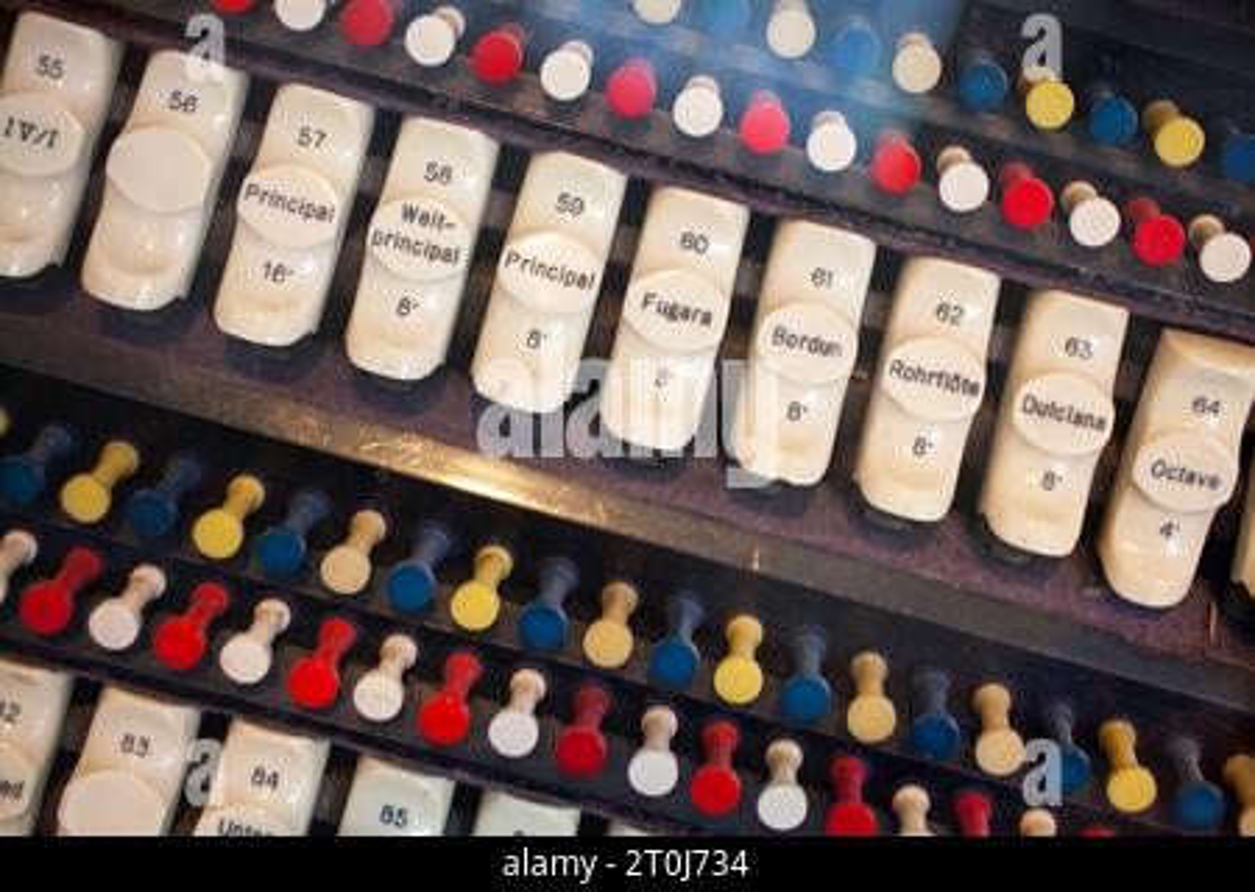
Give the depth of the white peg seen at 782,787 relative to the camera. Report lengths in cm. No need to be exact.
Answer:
32 centimeters
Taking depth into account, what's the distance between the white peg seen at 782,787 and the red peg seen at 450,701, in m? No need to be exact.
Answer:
0.05 meters
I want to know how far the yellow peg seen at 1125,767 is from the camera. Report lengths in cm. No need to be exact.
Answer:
33 centimeters
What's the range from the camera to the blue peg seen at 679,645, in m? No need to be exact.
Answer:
0.32 meters
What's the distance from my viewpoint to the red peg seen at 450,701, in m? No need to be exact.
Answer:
0.32 meters
